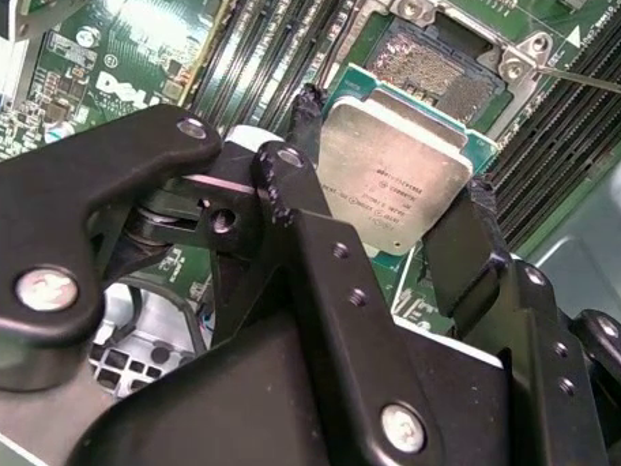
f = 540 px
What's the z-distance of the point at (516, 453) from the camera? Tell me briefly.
About 7.7 cm.
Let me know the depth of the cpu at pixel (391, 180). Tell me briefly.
It's 15.0 cm away.
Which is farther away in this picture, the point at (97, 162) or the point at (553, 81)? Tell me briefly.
the point at (553, 81)
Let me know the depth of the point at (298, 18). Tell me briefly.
19.3 cm, roughly.
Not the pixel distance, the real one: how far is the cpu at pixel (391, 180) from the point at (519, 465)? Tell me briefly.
~8.9 cm
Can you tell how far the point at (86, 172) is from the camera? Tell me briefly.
8.4 cm from the camera.
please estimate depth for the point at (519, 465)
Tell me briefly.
Around 7.5 cm.
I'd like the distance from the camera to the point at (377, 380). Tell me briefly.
The depth is 6.9 cm.
